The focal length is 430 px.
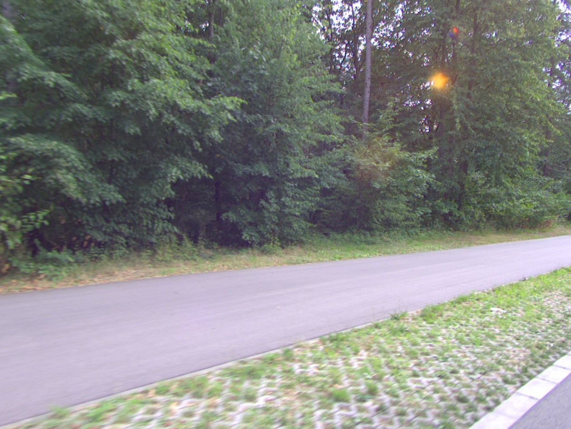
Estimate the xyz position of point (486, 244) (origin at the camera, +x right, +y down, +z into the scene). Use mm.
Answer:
(7511, 1083, 16796)

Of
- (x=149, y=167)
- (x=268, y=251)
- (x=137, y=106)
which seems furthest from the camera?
(x=268, y=251)

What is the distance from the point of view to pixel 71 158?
7062 mm

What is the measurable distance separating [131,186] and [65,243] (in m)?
1.69

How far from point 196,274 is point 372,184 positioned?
30.7 ft

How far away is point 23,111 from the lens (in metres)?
7.25

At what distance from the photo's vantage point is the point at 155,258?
30.1ft

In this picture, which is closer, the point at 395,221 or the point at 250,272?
the point at 250,272

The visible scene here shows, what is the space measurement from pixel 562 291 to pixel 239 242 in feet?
26.7

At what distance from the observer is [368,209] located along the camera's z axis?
16.3 m

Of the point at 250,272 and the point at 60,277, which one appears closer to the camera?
the point at 60,277

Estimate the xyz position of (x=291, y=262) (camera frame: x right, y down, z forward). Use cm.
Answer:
(11, 107, 1007)

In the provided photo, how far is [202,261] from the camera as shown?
9.29 meters

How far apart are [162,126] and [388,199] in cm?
1090

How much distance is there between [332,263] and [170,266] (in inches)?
152

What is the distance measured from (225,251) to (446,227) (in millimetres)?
12103

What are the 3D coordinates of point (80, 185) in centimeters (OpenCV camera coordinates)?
(-362, -49, 732)

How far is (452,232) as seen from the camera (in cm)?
1957

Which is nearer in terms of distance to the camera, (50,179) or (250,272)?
(50,179)

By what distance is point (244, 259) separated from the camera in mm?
9855

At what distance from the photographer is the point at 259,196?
43.2 feet

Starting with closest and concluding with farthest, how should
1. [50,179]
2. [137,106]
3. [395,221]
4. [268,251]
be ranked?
1. [50,179]
2. [137,106]
3. [268,251]
4. [395,221]

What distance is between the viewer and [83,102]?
7.76 metres
